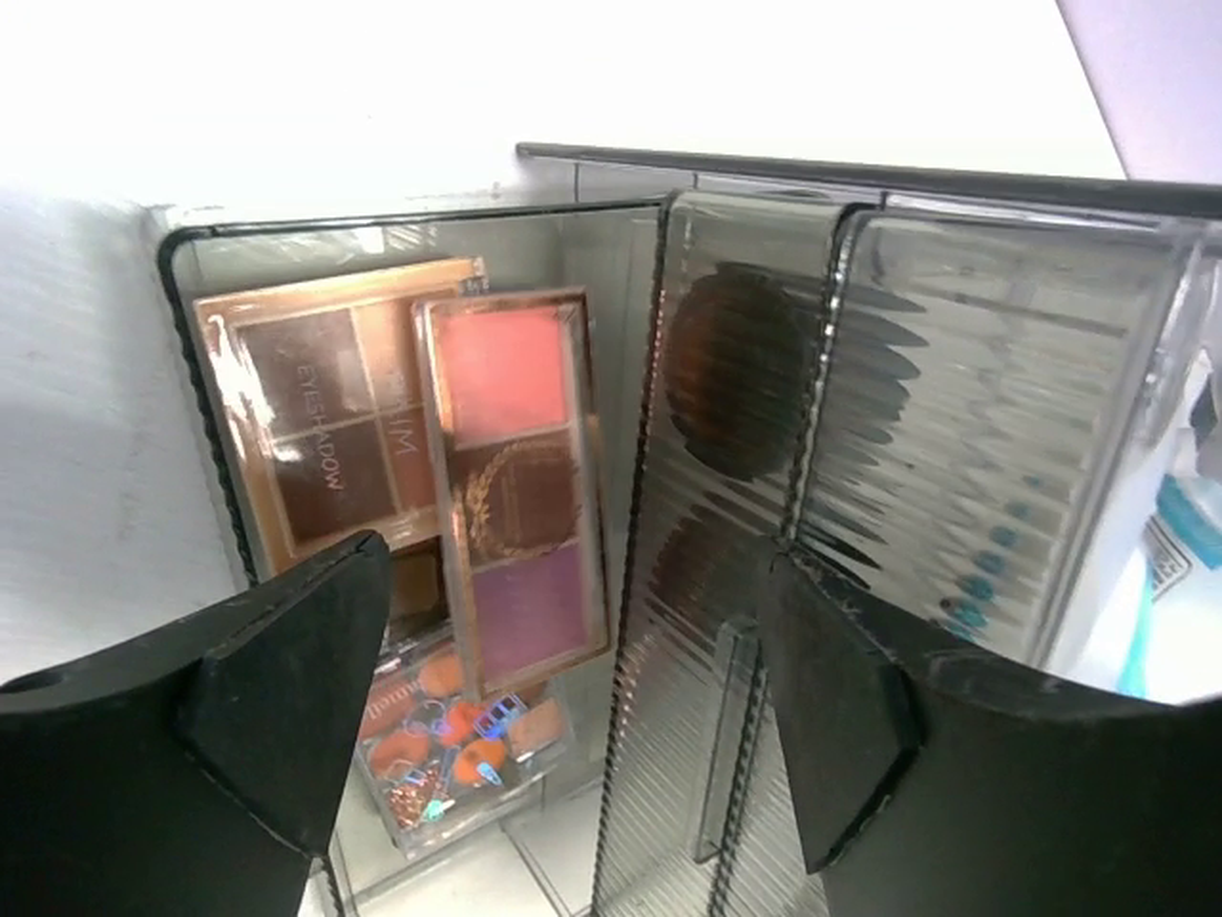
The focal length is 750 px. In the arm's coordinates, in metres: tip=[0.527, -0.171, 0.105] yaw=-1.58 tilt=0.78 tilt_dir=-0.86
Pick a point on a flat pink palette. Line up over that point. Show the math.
Flat pink palette: at (512, 488)
Spot straight below the gripper: (462, 474)
Error right in the picture ≈ 0.012 m
Error up in the picture ≈ -0.007 m
Picture right, in the arm's axes = (cos(yaw), sin(yaw)) = (cos(-1.58), sin(-1.58)) = (-0.009, -1.000)
Picture up, in the arm's axes = (-sin(yaw), cos(yaw)) = (1.000, -0.009)
Move = error right · picture right + error up · picture up = 0.012 · (-0.009, -1.000) + (-0.007) · (1.000, -0.009) = (-0.007, -0.012) m
Goal = tip + move = (0.527, -0.171) + (-0.007, -0.012) = (0.520, -0.183) m
Length of the move = √((-0.007)² + (-0.012)²) = 0.014 m
Lined up before the move (within 0.02 m)? 0.014 < 0.02, so yes
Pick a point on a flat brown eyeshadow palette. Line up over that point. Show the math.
Flat brown eyeshadow palette: at (325, 432)
Spot straight below the gripper: (462, 474)
Error right in the picture ≈ -0.027 m
Error up in the picture ≈ 0.012 m
Picture right, in the arm's axes = (cos(yaw), sin(yaw)) = (cos(-1.58), sin(-1.58)) = (-0.009, -1.000)
Picture up, in the arm's axes = (-sin(yaw), cos(yaw)) = (1.000, -0.009)
Move = error right · picture right + error up · picture up = -0.027 · (-0.009, -1.000) + 0.012 · (1.000, -0.009) = (0.012, 0.027) m
Goal = tip + move = (0.527, -0.171) + (0.012, 0.027) = (0.539, -0.144) m
Length of the move = √(0.012² + 0.027²) = 0.030 m
Lined up before the move (within 0.02 m)? 0.030 ≥ 0.02, so no
